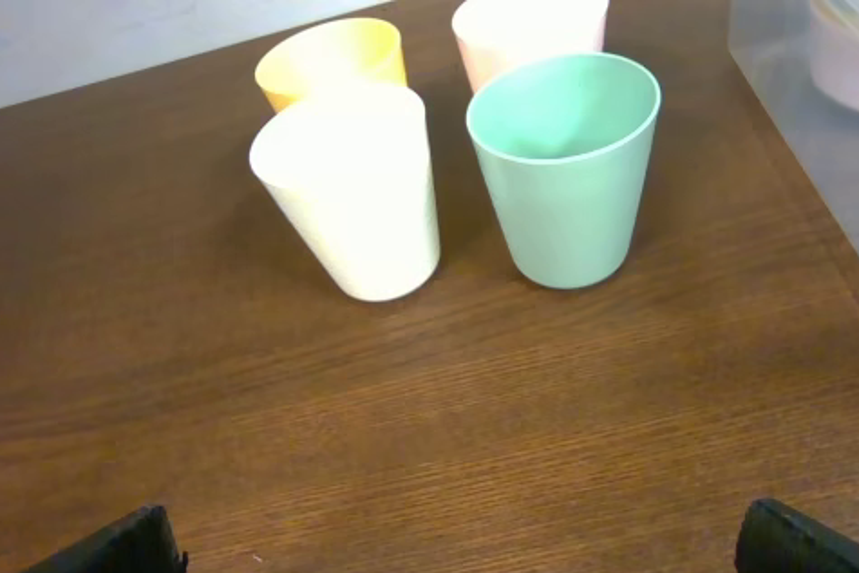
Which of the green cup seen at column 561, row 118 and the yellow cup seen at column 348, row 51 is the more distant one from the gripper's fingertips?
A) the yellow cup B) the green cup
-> A
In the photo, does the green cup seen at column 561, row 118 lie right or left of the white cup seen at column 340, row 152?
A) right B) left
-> A
